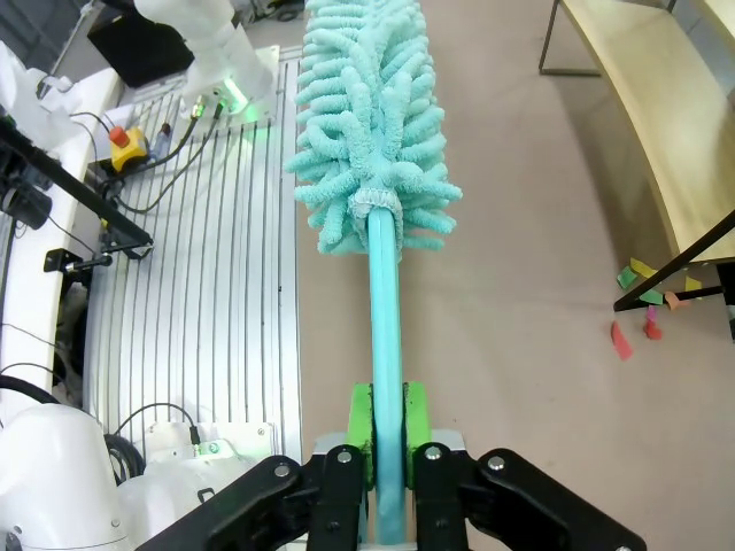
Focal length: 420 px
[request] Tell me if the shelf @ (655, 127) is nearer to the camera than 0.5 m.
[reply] yes
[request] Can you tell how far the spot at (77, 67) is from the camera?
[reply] 2.264 m
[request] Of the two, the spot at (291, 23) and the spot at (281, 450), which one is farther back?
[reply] the spot at (291, 23)
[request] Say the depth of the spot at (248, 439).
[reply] 0.604 m
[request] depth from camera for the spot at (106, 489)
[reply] 0.286 m
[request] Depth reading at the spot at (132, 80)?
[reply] 1.931 m
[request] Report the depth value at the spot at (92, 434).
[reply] 0.298 m
